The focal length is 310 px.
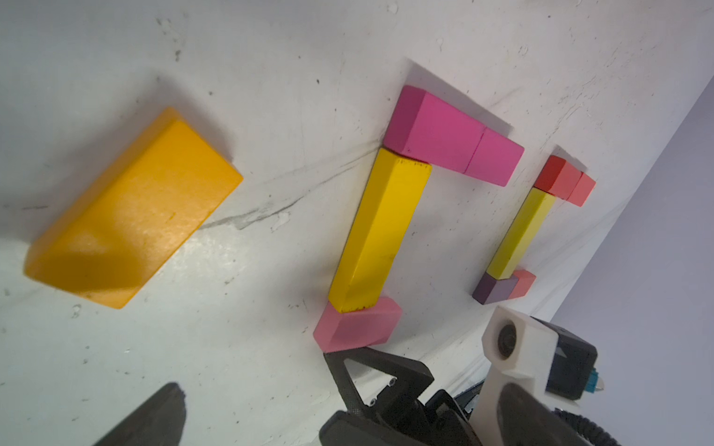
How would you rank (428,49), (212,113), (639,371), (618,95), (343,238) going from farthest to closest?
1. (639,371)
2. (618,95)
3. (343,238)
4. (428,49)
5. (212,113)

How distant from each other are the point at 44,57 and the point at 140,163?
31mm

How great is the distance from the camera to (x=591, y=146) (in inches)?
13.40

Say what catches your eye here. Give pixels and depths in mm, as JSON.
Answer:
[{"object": "pink block", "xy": [357, 325], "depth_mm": 197}, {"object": "purple block", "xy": [494, 291], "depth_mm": 324}, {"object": "long yellow block", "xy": [381, 230], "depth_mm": 170}]

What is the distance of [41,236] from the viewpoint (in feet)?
0.302

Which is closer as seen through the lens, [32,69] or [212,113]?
[32,69]

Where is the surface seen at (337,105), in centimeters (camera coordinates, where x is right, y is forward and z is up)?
(-0.9, 13.4, 4.7)

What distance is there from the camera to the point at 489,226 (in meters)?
0.279

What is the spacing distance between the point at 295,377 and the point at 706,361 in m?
0.738

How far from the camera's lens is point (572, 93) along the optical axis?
257 mm

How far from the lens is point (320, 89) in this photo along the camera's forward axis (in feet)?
0.412

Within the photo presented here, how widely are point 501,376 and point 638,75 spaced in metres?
0.324

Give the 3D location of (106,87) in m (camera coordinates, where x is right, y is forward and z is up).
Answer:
(-0.071, 0.087, 0.036)

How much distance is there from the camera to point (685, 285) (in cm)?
57.3

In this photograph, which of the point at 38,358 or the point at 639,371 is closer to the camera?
the point at 38,358

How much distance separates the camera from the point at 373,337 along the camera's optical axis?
0.217 metres

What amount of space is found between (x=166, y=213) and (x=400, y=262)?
15.4 cm

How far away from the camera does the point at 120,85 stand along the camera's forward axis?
88mm
